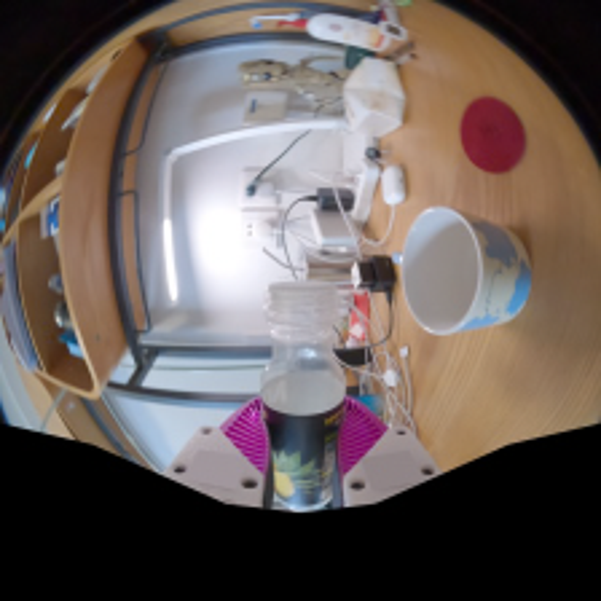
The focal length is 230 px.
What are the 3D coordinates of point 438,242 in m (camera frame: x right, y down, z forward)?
(0.106, -0.044, 0.156)

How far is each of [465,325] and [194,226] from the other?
526 millimetres

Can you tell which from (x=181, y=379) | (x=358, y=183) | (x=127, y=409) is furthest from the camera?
(x=127, y=409)

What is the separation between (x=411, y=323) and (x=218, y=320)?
0.451m

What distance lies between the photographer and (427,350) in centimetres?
25.3

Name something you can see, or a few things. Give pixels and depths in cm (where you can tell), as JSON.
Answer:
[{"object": "white cup", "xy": [462, 269], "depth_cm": 16.5}, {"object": "clear plastic water bottle", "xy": [301, 376]}, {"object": "wooden table", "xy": [524, 403]}, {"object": "red round coaster", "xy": [492, 127]}]

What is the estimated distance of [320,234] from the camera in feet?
1.237

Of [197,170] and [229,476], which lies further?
[197,170]

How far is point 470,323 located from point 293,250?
1.454 feet

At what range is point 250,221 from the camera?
0.478m

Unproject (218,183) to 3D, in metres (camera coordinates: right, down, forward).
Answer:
(-0.182, -0.252, 0.445)

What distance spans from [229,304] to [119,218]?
332mm

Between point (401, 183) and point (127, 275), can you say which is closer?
point (401, 183)

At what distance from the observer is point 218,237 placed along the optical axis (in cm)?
48.9

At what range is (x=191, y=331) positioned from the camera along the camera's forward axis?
0.566 m

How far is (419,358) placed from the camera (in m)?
0.270

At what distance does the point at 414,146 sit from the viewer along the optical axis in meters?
0.234

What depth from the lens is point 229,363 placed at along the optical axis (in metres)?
0.606
